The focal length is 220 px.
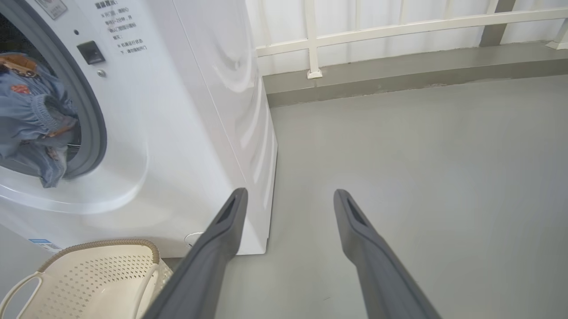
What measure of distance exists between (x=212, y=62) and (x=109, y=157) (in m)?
0.217

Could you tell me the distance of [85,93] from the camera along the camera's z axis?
0.823ft

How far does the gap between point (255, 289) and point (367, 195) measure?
345 millimetres

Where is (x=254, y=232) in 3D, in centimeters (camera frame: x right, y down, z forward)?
(-6.0, 14.2, 41.0)

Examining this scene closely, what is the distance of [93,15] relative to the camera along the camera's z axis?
18.1cm

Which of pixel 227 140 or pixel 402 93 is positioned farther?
pixel 402 93

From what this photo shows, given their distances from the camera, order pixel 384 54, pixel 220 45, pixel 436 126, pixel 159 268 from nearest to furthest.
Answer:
pixel 220 45 → pixel 159 268 → pixel 436 126 → pixel 384 54

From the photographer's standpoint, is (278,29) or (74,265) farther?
(278,29)

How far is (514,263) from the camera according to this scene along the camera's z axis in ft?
1.253

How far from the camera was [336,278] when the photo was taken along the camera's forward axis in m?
0.426

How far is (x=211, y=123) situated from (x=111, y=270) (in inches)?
18.54

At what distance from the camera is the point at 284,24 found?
874mm

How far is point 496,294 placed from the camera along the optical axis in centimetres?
35.3

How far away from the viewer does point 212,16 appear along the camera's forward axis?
294 millimetres

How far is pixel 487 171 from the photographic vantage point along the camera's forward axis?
0.546m

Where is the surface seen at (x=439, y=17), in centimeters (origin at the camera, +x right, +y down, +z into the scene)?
(62.1, -57.5, 86.3)

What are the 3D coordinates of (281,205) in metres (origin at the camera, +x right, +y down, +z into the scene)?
(-0.015, 0.128, 0.585)

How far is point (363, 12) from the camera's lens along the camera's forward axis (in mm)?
854

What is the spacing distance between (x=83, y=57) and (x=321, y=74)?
2.971 feet

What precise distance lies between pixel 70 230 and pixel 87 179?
0.179 meters

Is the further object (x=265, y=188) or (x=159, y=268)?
(x=265, y=188)

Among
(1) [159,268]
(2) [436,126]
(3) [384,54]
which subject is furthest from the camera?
(3) [384,54]

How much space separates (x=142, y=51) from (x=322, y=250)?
0.463m
